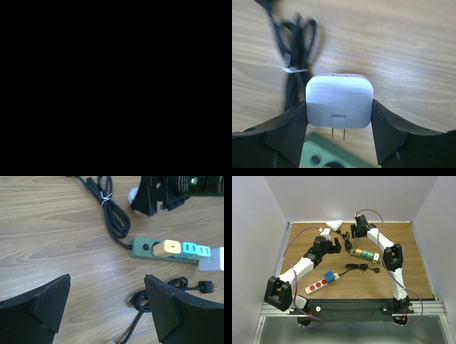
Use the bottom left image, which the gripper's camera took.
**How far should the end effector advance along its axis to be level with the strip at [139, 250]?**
approximately 0.137 m

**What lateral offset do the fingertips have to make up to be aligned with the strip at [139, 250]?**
0.067 m right

